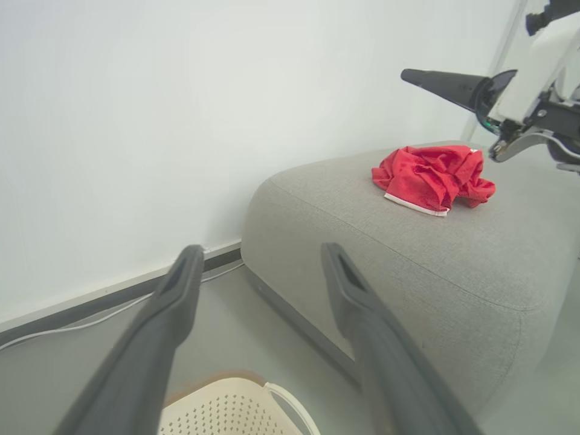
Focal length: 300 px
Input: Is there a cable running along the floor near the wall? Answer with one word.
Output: Yes
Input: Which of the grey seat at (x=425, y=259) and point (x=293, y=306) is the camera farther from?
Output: point (x=293, y=306)
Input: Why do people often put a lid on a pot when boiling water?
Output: A lid keeps the heat in, so the water boils sooner.
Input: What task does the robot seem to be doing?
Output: It seems to be picking up laundry to put in a basket.
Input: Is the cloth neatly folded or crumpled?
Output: The cloth is crumpled.
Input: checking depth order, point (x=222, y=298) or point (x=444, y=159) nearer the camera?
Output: point (x=444, y=159)
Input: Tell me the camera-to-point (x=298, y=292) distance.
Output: 591 mm
